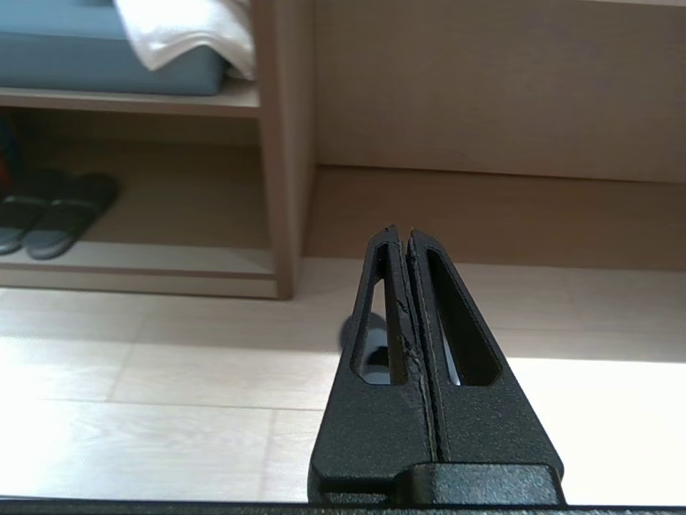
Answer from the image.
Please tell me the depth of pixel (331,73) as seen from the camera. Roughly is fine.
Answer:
46 inches
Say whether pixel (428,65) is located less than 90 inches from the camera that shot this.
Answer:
yes
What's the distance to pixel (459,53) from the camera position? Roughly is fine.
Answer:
44 inches
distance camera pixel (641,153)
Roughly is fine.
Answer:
50 inches
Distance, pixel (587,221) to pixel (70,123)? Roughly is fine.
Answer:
56 inches
